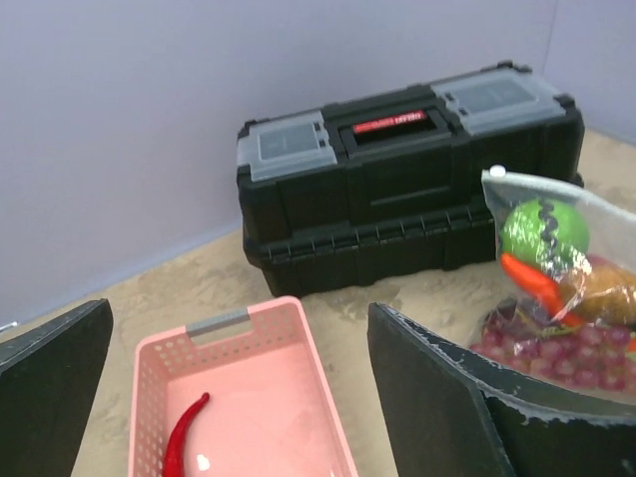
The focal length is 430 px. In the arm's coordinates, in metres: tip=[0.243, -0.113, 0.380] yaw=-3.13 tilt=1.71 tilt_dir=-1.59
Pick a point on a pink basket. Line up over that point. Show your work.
Pink basket: pixel (267, 427)
Spot straight below the gripper: below the image
Offset right in the image ~ -0.072 m
Offset up in the image ~ 0.146 m
Image right, in the arm's axes = (cos(yaw), sin(yaw)) = (cos(-3.13), sin(-3.13)) = (-1.000, -0.012)
Image up, in the arm's axes = (-sin(yaw), cos(yaw)) = (0.012, -1.000)
Move = offset right * image right + offset up * image up = -0.072 * (-1.000, -0.012) + 0.146 * (0.012, -1.000) = (0.074, -0.145) m
Target = tip + move = (0.243, -0.113) + (0.074, -0.145) = (0.317, -0.258) m
Length of the move = sqrt(0.074**2 + (-0.145)**2) = 0.163 m
Lined up to begin with (within 0.02 m)? 0.163 >= 0.02, so no
